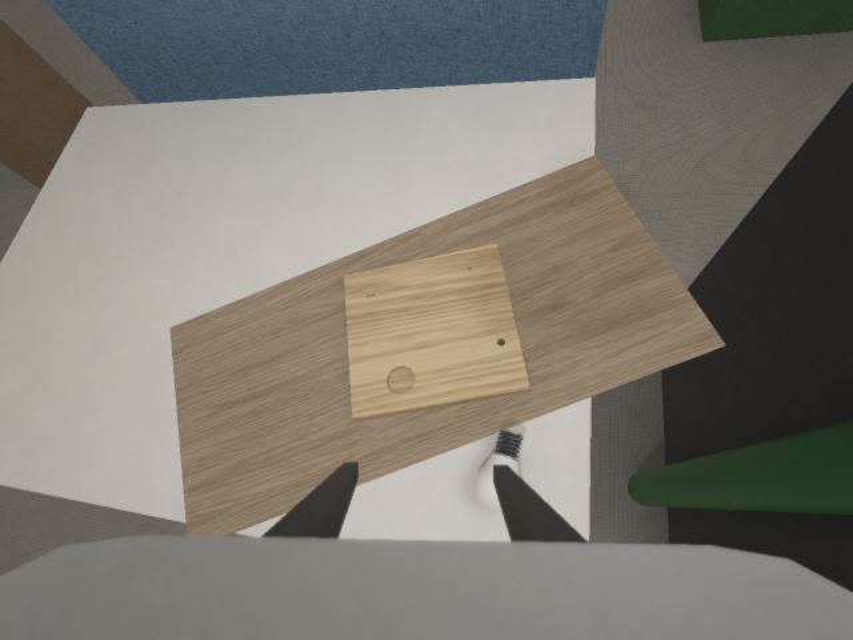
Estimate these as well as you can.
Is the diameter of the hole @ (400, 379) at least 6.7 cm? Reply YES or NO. NO.
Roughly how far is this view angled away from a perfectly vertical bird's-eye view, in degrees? 25
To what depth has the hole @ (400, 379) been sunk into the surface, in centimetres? 0.9
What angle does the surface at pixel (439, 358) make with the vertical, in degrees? 90
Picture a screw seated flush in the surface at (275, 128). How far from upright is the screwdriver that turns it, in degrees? 0
